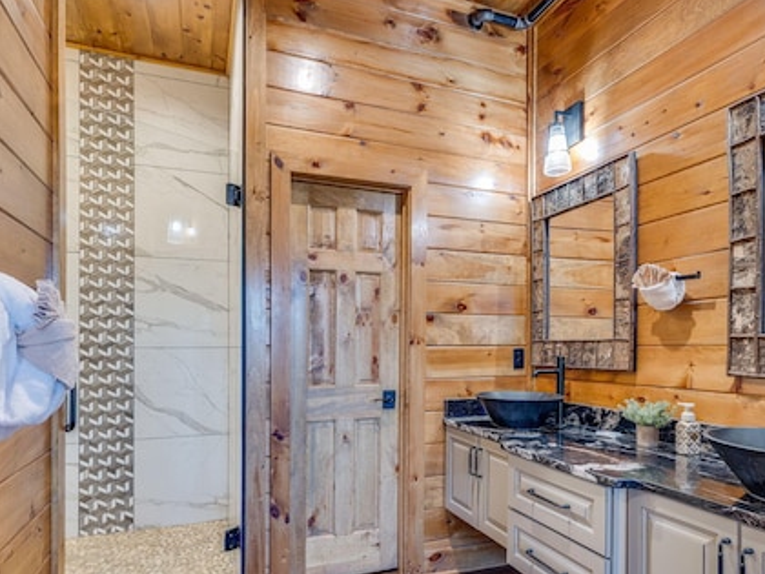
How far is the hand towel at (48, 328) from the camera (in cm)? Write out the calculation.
Opposite edges: (52, 280), (55, 379)
Actual size ~ 18.4 cm
Size in pixels = sqrt((55 - 52)**2 + (379 - 280)**2) = 99 px
Focal length ~ 510 px
Depth = focal length * actual size / size in pixels = 510 * 18.4 / 99 = 94.8 cm
